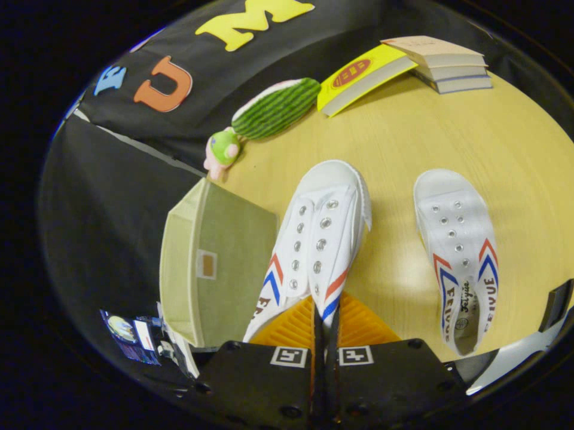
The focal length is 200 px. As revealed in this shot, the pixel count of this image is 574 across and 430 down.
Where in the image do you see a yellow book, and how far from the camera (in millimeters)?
[359,77], 301 millimeters

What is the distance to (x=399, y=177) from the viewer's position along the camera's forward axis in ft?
0.840

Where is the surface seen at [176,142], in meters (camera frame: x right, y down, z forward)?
(-0.664, -0.475, 0.934)

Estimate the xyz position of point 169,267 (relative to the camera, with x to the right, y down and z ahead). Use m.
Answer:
(-0.261, 0.123, 0.355)

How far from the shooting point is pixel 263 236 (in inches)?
13.41

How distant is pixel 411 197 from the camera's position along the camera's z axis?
235 mm

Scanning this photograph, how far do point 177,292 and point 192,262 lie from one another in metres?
0.213

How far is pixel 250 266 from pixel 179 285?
0.209 m

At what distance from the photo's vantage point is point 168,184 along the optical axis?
3.328 feet

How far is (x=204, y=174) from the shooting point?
1.164m

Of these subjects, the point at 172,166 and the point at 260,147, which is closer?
the point at 260,147

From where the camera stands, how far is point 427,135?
0.240m

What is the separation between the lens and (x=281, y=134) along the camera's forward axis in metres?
0.538

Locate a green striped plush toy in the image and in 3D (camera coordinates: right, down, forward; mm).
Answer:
(272,108), at (-52, -319, 448)

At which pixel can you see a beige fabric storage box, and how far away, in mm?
(213, 263), 243 mm

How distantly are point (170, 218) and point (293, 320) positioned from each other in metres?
0.406

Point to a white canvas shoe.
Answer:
[320,233]

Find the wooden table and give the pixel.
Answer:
(416, 131)

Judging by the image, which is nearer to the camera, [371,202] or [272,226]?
[371,202]

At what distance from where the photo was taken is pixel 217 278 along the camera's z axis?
238 millimetres

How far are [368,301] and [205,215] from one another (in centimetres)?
26.1

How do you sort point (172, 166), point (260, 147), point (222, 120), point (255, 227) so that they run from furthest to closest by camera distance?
1. point (172, 166)
2. point (222, 120)
3. point (260, 147)
4. point (255, 227)
